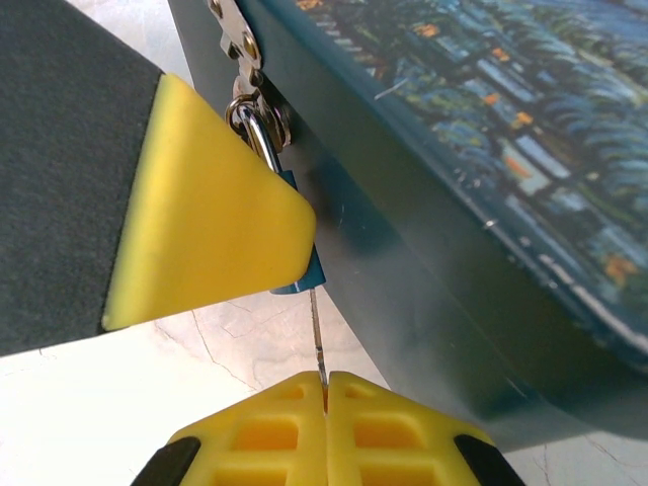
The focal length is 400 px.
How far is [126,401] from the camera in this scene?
160mm

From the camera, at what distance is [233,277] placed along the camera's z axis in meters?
0.070

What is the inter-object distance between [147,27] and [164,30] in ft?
0.053

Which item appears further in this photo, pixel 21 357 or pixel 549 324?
pixel 21 357

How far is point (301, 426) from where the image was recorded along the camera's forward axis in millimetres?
67

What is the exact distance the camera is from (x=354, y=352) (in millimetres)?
143

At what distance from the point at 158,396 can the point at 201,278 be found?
0.117m

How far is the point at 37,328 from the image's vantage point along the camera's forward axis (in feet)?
0.162

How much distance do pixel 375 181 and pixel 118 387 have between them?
15.3 cm

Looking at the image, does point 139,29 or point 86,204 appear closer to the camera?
point 86,204

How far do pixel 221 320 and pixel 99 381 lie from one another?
0.059 m

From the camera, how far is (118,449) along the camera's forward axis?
0.500 ft

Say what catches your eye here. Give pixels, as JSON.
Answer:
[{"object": "key", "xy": [316, 329]}]

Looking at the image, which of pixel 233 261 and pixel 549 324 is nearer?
pixel 549 324

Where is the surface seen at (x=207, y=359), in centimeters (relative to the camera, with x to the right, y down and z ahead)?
(-4.4, 4.6, 15.7)

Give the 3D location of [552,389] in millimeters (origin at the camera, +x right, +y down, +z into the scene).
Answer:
(27, 17, 46)

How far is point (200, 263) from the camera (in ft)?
0.206

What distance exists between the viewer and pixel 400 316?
8.8cm
